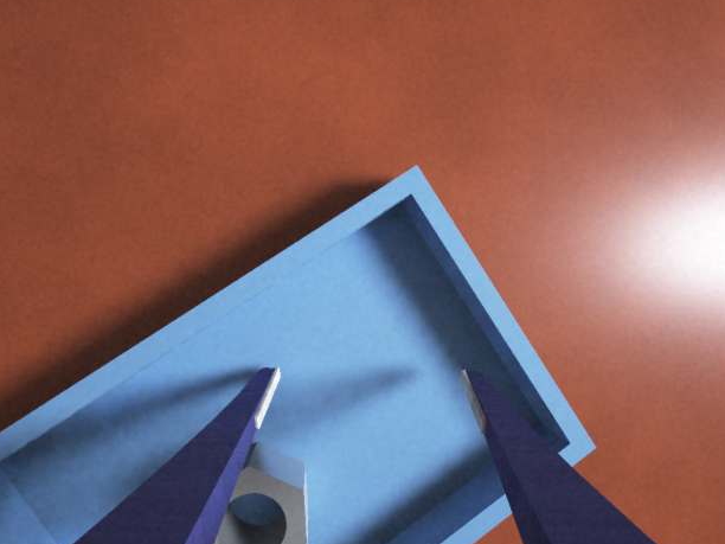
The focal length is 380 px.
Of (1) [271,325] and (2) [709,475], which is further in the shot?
(2) [709,475]

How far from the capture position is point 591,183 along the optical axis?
15.1 cm

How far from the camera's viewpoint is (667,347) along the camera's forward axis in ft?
0.508

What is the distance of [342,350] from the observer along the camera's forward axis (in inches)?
5.34

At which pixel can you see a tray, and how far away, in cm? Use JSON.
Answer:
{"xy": [332, 404], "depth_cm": 13.5}

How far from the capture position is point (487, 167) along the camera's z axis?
0.146m

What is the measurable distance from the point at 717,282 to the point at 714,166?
0.048m

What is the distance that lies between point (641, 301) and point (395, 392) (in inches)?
4.16

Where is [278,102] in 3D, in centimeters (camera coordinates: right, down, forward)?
(-3.0, -6.1, 13.6)

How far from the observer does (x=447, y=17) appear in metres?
0.144

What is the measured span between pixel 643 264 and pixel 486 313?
78 millimetres

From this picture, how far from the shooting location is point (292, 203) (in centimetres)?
13.7

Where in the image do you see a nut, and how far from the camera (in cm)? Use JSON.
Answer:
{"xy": [280, 485], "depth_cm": 11.6}

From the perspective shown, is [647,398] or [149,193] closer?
[149,193]

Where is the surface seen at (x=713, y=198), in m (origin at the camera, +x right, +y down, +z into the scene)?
(0.144, -0.030, 0.157)

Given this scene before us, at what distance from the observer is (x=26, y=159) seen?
0.126 metres

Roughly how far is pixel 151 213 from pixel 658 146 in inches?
7.71

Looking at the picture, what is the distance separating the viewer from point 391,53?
0.463ft
